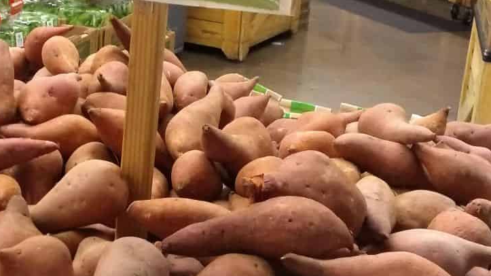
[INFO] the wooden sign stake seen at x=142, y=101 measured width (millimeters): 27
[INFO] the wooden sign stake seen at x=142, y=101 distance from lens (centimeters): 95.7
